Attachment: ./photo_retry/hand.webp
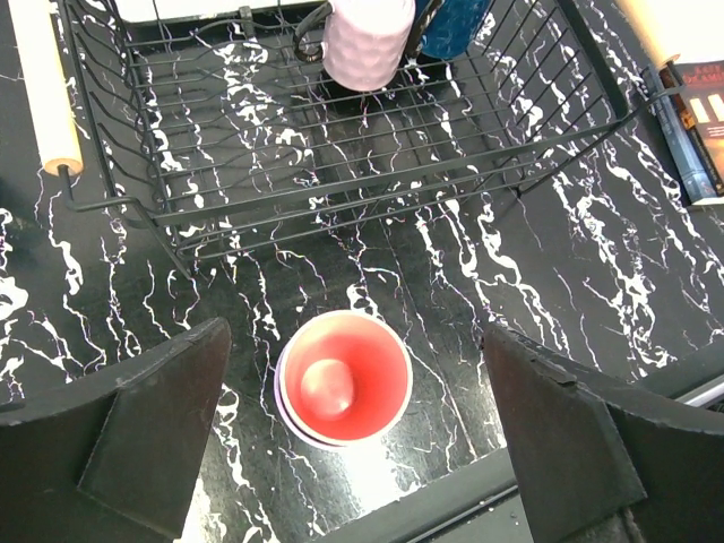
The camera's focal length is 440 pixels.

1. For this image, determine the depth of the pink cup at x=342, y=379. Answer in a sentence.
The pink cup at x=342, y=379 lies at roughly 14.1 inches from the camera.
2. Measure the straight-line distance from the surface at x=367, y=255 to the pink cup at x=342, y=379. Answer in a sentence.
A straight line from the surface at x=367, y=255 to the pink cup at x=342, y=379 would be 5.9 inches long.
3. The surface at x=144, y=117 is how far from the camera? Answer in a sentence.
From the viewpoint of this photo, the surface at x=144, y=117 is 17.8 inches away.
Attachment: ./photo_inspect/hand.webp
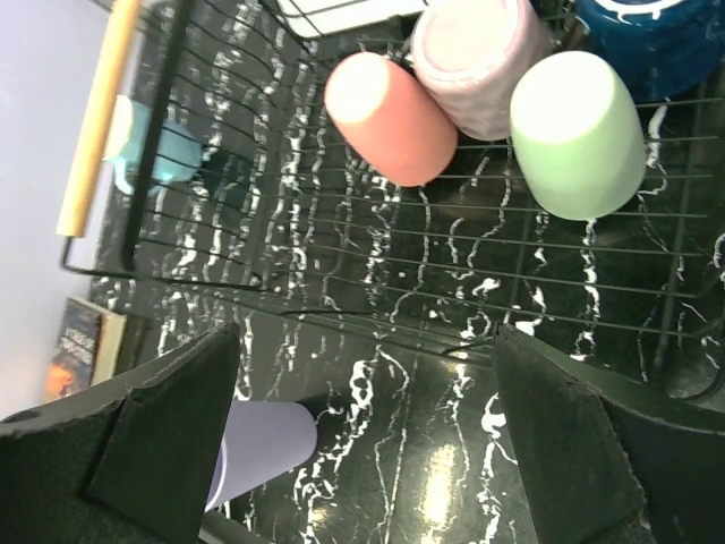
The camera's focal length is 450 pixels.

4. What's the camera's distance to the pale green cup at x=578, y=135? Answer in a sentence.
The distance from the camera to the pale green cup at x=578, y=135 is 8.6 inches.
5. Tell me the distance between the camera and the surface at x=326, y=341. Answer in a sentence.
The picture puts the surface at x=326, y=341 at a depth of 17.6 inches.
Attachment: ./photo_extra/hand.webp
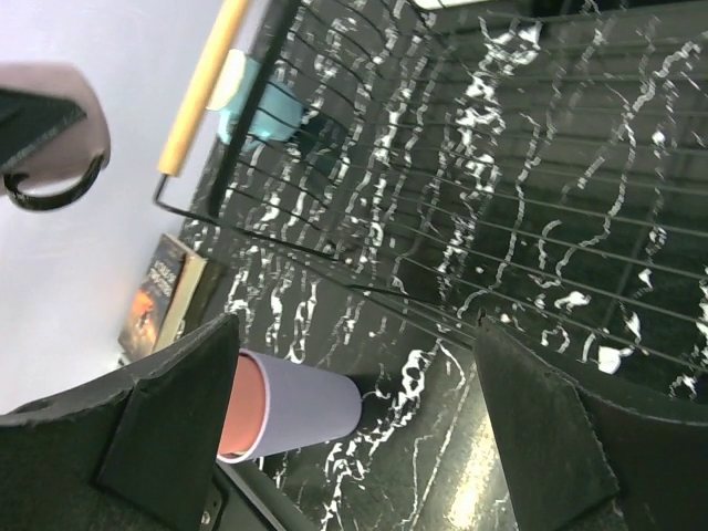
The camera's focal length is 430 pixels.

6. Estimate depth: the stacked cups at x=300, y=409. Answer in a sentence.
The camera depth at the stacked cups at x=300, y=409 is 13.7 inches.
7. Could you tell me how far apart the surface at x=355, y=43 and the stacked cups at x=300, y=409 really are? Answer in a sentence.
Going straight from the surface at x=355, y=43 to the stacked cups at x=300, y=409 covers 18.2 inches.
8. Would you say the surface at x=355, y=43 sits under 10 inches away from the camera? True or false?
false
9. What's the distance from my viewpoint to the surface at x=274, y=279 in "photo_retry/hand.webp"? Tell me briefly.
The surface at x=274, y=279 in "photo_retry/hand.webp" sits 17.1 inches from the camera.
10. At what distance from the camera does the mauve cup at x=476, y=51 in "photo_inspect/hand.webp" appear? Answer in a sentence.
The mauve cup at x=476, y=51 in "photo_inspect/hand.webp" has a depth from the camera of 11.3 inches.
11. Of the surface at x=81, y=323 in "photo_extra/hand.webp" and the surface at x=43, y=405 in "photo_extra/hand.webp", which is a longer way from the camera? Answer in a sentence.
Looking at the surface at x=81, y=323 in "photo_extra/hand.webp" and the surface at x=43, y=405 in "photo_extra/hand.webp", the one further back is the surface at x=81, y=323 in "photo_extra/hand.webp".
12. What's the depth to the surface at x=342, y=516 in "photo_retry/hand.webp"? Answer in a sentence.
The camera is separated from the surface at x=342, y=516 in "photo_retry/hand.webp" by 15.1 inches.
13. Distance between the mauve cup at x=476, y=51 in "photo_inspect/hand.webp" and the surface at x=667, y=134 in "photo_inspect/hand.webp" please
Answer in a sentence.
Taking depth into account, the mauve cup at x=476, y=51 in "photo_inspect/hand.webp" and the surface at x=667, y=134 in "photo_inspect/hand.webp" are 6.1 inches apart.
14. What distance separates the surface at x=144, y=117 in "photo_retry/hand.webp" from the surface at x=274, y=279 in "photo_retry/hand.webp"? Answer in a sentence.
Between the surface at x=144, y=117 in "photo_retry/hand.webp" and the surface at x=274, y=279 in "photo_retry/hand.webp", the distance is 8.6 inches.
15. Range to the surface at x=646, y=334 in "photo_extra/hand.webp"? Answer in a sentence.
Along the camera's viewing axis, the surface at x=646, y=334 in "photo_extra/hand.webp" is 11.3 inches out.
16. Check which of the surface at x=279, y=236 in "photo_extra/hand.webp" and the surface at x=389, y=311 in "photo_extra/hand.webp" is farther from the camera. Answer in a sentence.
Of the surface at x=279, y=236 in "photo_extra/hand.webp" and the surface at x=389, y=311 in "photo_extra/hand.webp", the one with the larger depth is the surface at x=279, y=236 in "photo_extra/hand.webp".
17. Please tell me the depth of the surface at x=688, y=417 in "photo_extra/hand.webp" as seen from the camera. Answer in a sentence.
The surface at x=688, y=417 in "photo_extra/hand.webp" appears at a camera distance of 2.5 inches.
